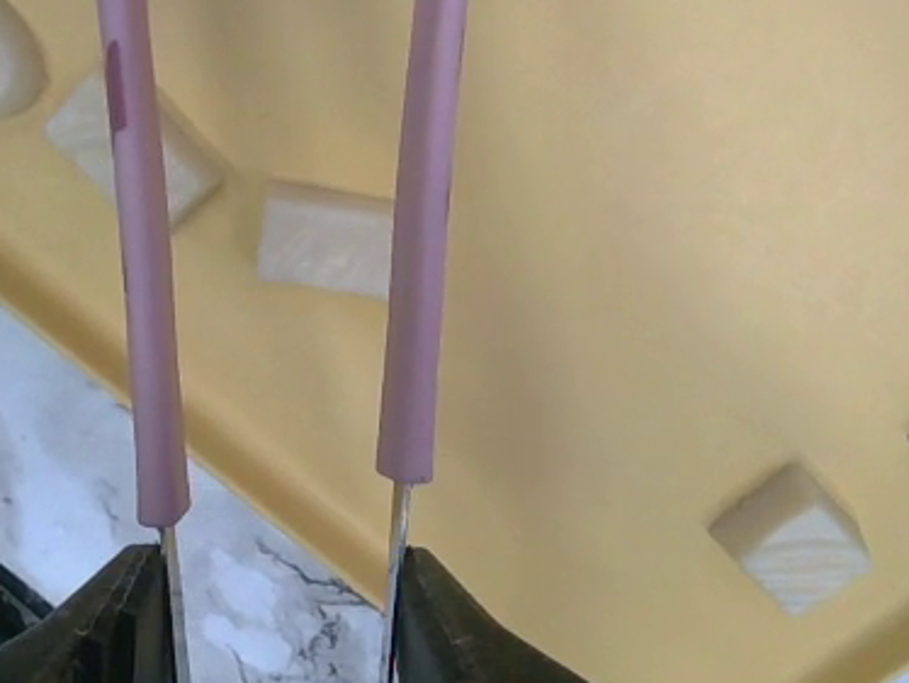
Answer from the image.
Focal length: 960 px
Q: If you covered the half of the photo that does show the block @ [788, 533], which half would stay visible, right or left?
A: Left
Q: Suppose the image is mirrored across its horizontal midline. Is the yellow tray @ [774, 200] then right or left of centre?
A: Right
